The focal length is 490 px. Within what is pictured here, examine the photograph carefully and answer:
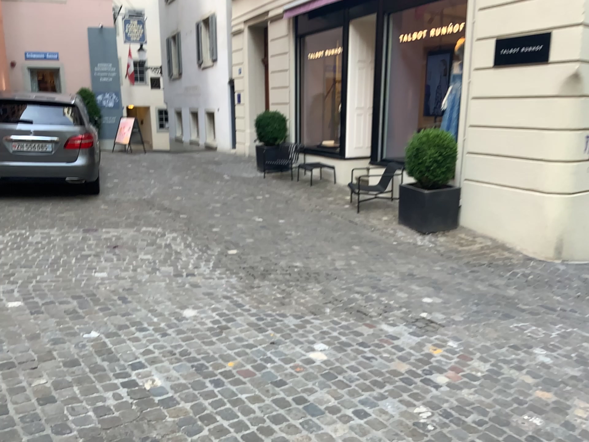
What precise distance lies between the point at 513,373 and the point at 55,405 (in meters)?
2.67

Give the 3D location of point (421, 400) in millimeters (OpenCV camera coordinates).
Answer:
(726, 990, 2713)

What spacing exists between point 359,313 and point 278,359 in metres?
1.13

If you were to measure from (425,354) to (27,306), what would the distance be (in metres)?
2.80

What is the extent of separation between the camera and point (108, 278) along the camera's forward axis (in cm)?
422

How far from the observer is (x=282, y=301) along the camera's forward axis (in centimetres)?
405

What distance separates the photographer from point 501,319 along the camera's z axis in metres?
4.12

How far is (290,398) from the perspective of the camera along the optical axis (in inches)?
102

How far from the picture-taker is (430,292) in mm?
4727

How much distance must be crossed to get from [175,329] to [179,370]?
1.89 ft

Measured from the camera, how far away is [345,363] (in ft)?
10.0

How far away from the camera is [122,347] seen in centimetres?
300

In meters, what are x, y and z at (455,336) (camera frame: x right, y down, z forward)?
(1.24, 0.86, 3.67)

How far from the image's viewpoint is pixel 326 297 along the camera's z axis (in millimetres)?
4277

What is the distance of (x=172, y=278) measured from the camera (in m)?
4.39

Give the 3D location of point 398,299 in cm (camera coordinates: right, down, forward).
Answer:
(97, 70, 441)

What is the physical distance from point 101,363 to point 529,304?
3.87 metres

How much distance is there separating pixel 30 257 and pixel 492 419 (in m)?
4.14
